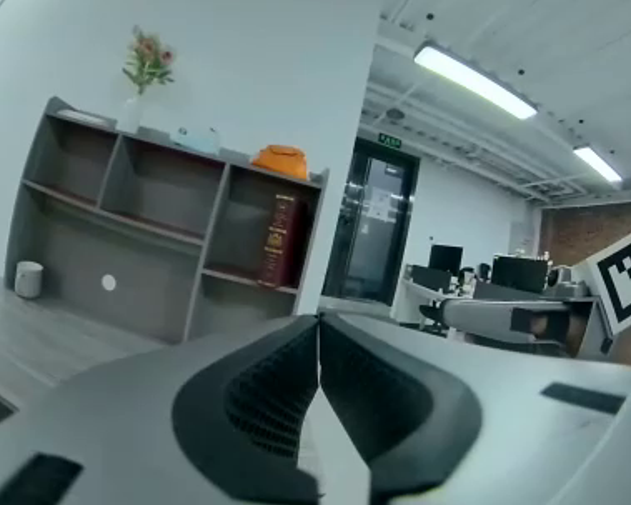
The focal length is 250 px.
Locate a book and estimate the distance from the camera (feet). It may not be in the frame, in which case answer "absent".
[278, 240], 2 feet
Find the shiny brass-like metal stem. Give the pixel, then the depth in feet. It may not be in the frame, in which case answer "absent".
absent
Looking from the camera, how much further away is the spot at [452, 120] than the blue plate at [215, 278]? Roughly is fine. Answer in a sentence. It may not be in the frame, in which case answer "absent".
absent
